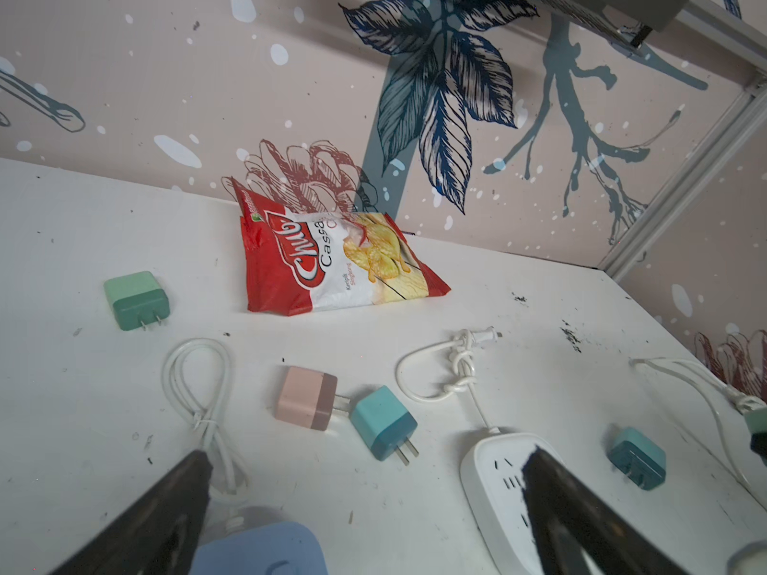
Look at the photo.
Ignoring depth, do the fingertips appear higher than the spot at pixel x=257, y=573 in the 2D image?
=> Yes.
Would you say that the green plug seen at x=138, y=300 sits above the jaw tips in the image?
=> Yes.
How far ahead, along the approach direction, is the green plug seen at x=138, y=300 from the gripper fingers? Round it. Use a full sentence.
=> Only counting the approach direction, the green plug seen at x=138, y=300 is forward of the fingertip plane by 0.20 meters.
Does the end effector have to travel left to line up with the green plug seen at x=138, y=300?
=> yes
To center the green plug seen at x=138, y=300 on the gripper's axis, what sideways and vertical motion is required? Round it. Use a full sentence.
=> The in-plane displacement from the gripper axis to the green plug seen at x=138, y=300 amounts to 0.20 meters to the left and 0.06 meters down.
